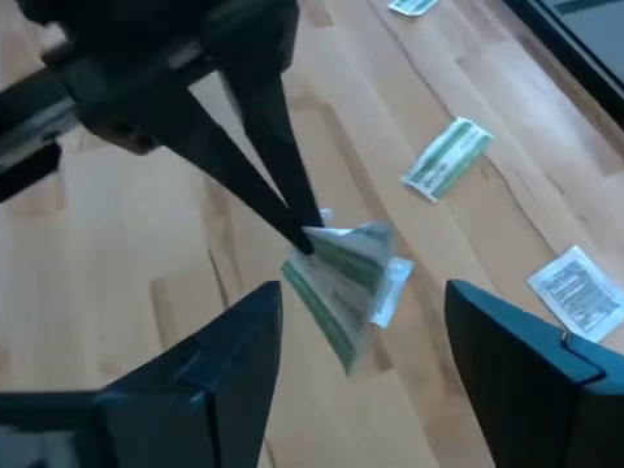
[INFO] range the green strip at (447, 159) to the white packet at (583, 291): 13.7 cm
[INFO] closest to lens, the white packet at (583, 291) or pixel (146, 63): Pixel (146, 63)
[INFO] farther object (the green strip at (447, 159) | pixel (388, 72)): Pixel (388, 72)
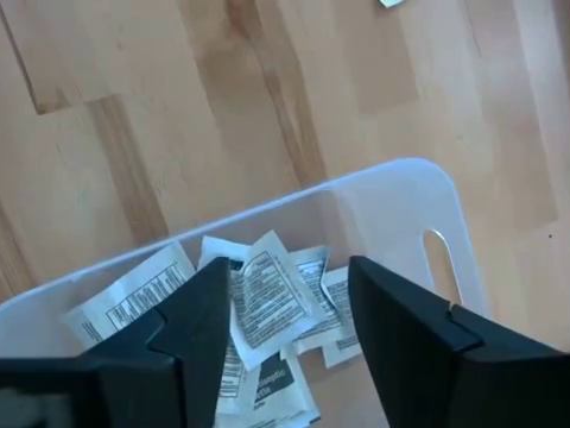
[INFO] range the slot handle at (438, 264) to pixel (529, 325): 9.2 cm
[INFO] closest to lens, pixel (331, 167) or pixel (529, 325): Pixel (331, 167)
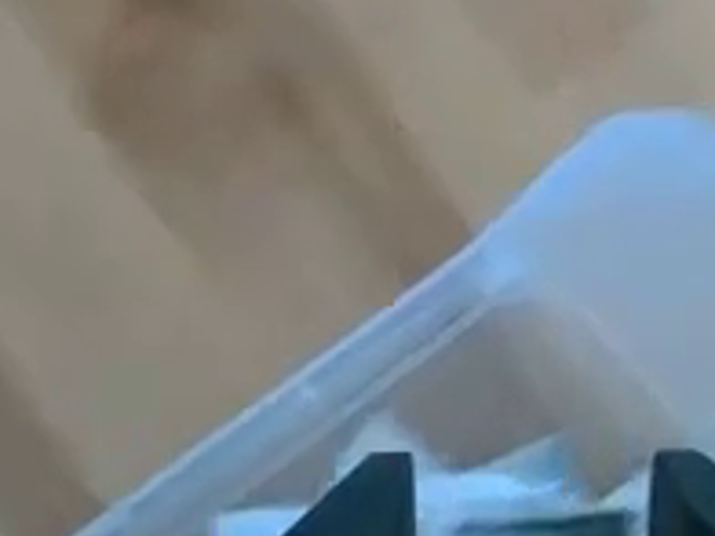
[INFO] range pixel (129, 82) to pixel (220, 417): 7.8 cm
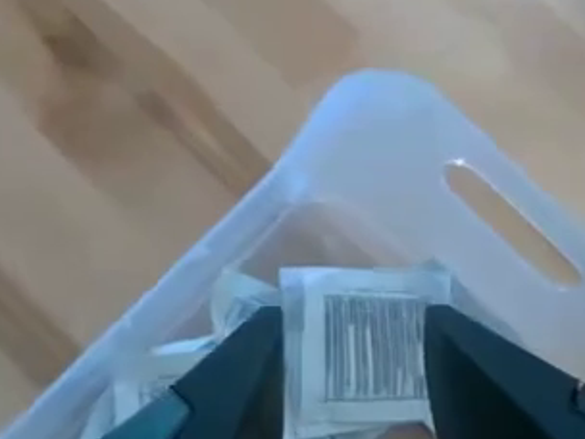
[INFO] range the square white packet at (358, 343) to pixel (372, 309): 1.3 cm
